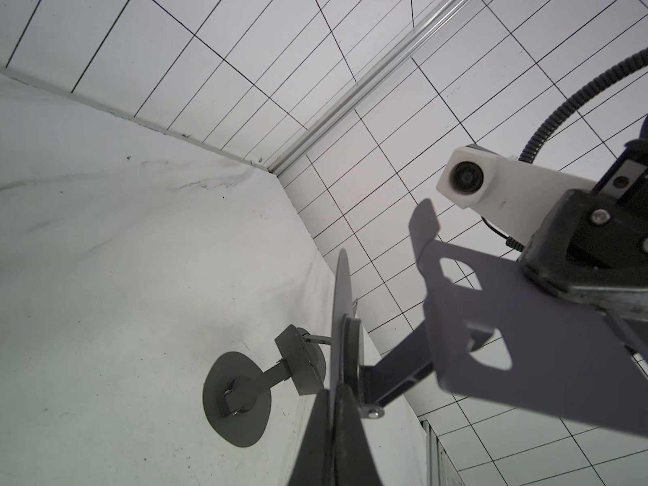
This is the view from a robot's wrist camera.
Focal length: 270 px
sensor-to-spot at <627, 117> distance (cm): 51
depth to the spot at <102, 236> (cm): 23
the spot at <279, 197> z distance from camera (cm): 60
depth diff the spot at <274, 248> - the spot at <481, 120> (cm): -13
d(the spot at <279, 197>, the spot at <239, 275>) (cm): 29
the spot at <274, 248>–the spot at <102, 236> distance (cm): 26
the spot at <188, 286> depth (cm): 28
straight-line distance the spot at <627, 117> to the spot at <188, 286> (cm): 78
